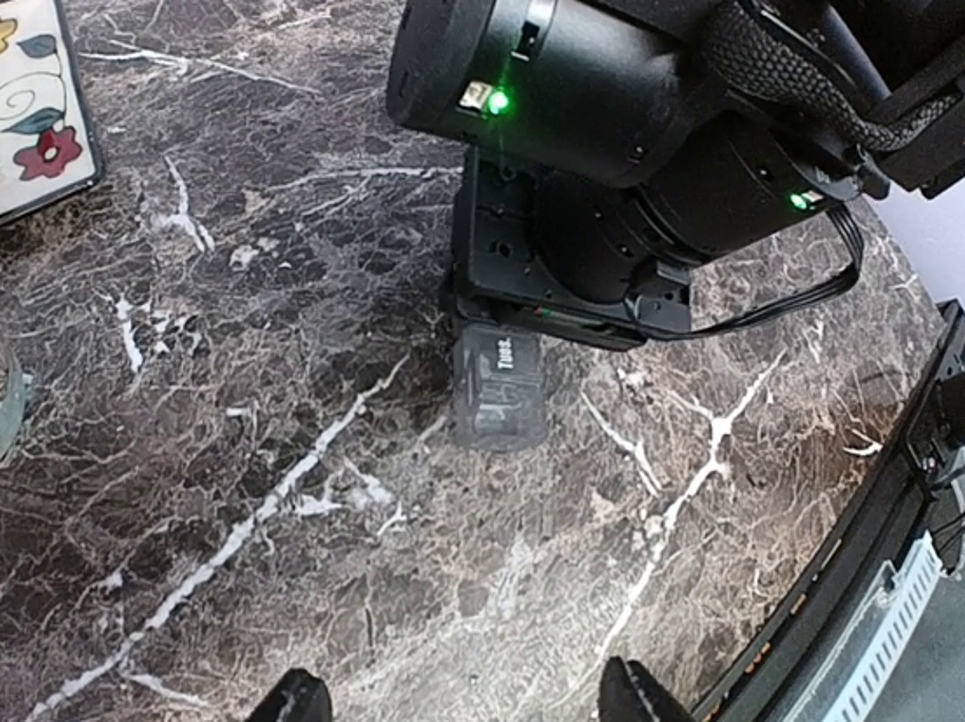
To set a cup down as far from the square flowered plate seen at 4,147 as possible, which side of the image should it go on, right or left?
right
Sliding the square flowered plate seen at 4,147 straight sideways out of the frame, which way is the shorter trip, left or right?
left
